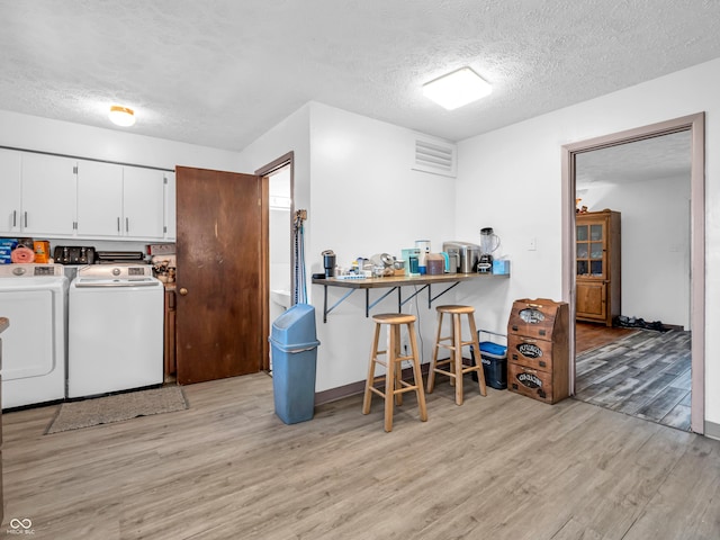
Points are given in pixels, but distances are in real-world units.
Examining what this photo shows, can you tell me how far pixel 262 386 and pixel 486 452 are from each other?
2.18m

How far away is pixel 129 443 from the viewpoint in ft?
8.23

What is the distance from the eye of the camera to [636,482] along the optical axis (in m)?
2.07

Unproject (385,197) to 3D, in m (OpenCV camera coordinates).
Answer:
(0.25, -0.71, 3.66)

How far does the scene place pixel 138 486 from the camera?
2043 mm

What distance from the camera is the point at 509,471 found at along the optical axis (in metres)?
2.17

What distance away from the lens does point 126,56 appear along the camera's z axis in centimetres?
248

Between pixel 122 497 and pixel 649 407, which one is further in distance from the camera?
pixel 649 407

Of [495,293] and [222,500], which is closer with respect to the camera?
[222,500]

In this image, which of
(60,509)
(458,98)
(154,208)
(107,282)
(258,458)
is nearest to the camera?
(60,509)

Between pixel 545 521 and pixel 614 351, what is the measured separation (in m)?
3.88

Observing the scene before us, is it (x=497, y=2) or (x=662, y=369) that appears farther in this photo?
(x=662, y=369)

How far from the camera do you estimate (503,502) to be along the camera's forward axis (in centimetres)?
191

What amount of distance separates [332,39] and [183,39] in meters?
0.91

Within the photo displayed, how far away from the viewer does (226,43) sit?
2.33 meters

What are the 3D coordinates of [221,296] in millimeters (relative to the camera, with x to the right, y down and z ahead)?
(-1452, 276, 3896)

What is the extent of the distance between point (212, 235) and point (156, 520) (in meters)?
2.64

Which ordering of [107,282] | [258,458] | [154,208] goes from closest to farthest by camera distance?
[258,458]
[107,282]
[154,208]

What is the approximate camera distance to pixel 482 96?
9.28ft

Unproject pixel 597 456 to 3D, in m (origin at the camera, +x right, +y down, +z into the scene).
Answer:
(1.49, 1.17, 2.34)

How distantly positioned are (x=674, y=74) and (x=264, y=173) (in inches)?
141

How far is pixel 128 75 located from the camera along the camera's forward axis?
8.99 feet

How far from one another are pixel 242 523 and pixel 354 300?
1.96m
